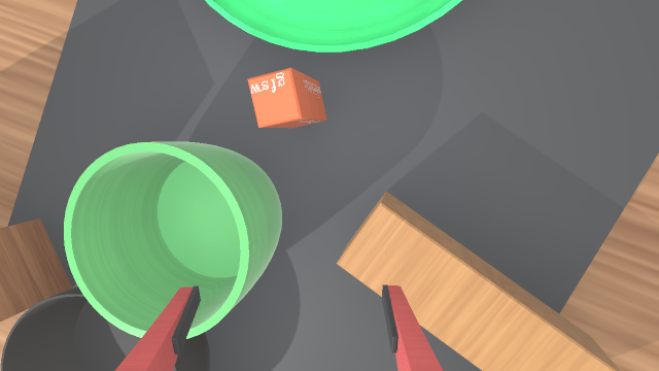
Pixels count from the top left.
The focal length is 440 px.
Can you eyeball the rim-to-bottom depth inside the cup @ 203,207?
5 centimetres.
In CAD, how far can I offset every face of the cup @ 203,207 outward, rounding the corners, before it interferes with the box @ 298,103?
2 centimetres.
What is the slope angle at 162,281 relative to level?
84 deg.
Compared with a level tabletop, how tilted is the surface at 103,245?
88 deg.
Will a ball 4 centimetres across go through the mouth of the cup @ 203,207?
Yes.
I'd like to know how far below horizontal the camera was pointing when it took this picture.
77 deg.
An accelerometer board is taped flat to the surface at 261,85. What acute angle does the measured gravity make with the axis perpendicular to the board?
0 deg.
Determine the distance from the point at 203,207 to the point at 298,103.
9 centimetres.
